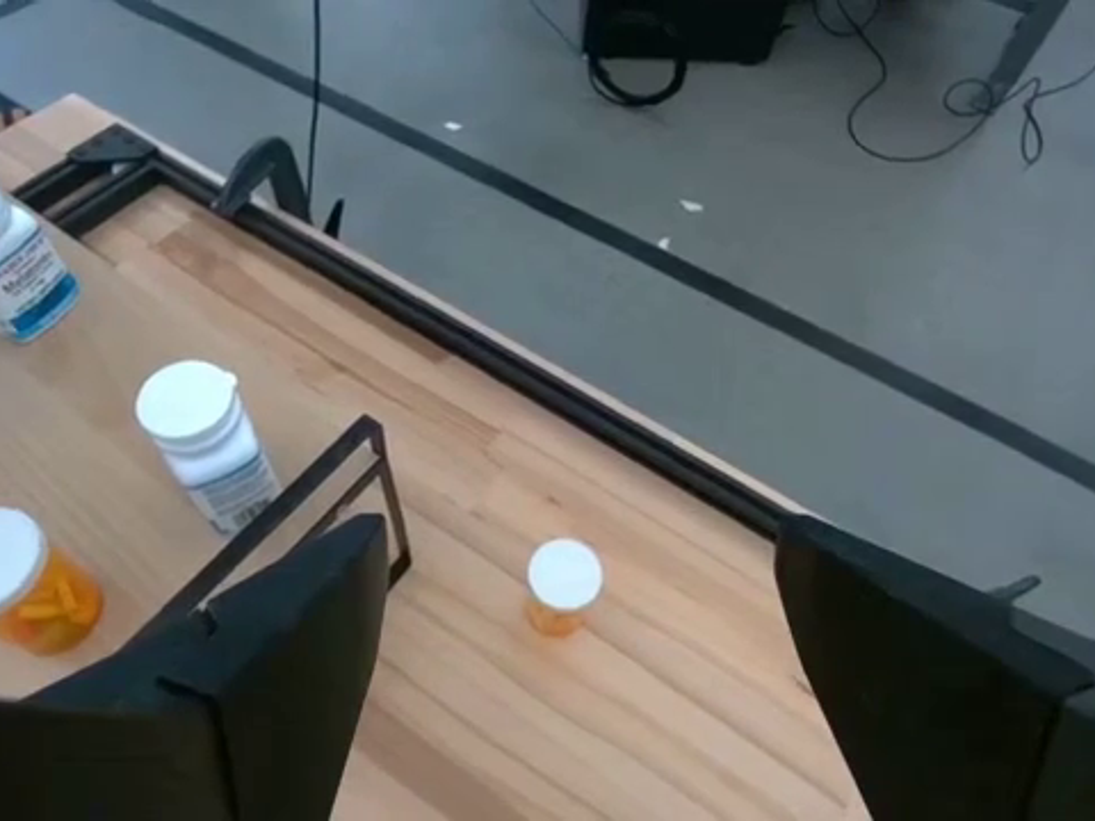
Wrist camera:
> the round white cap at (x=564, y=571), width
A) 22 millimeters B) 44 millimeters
B
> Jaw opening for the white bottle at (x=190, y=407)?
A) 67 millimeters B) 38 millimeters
B
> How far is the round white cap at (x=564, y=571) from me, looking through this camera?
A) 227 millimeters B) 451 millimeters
B
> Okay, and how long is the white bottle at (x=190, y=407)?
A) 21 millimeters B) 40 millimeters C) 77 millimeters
C
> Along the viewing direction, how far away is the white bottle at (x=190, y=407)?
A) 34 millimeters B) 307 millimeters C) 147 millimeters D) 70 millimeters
B
